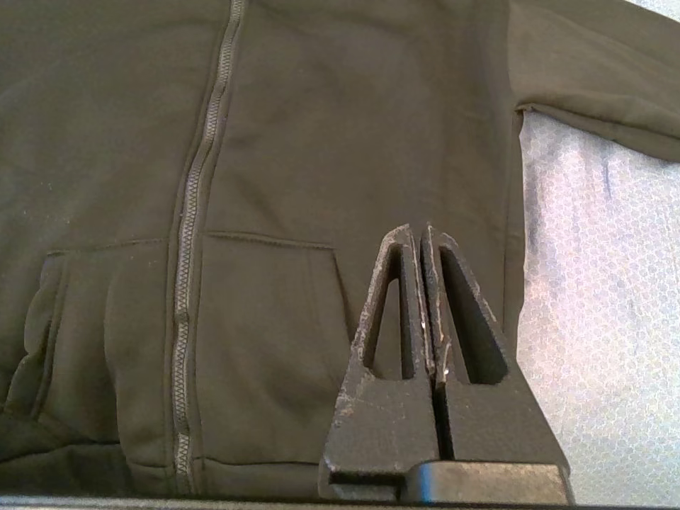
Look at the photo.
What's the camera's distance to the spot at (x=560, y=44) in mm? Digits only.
361
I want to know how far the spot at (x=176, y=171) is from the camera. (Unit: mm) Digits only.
345
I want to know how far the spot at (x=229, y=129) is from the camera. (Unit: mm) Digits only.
358
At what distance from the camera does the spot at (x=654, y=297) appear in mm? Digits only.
297
